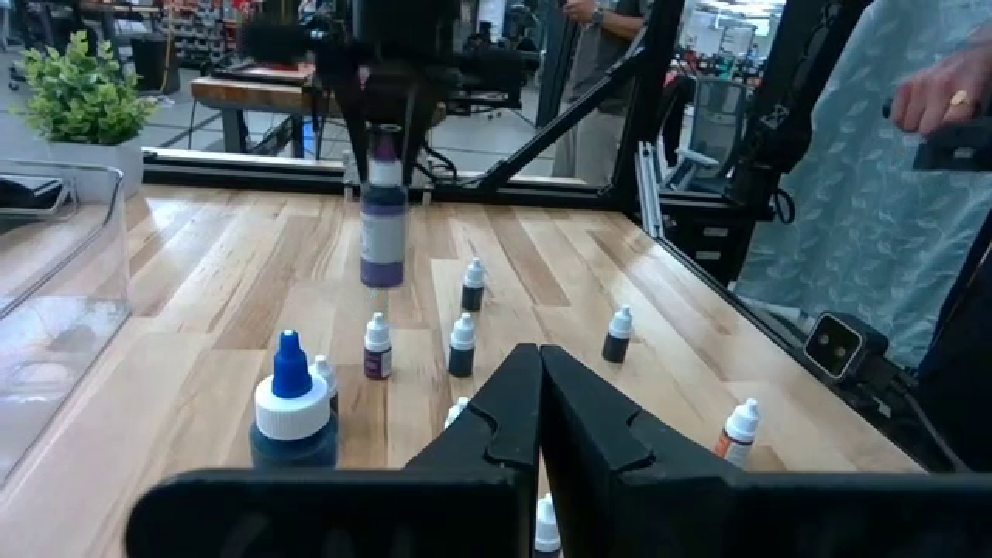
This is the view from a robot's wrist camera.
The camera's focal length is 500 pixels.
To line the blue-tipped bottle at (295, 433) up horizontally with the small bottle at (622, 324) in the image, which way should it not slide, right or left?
left

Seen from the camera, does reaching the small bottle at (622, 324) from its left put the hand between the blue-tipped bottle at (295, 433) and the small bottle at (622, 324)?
yes

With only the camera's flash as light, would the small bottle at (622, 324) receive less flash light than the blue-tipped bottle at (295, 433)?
yes

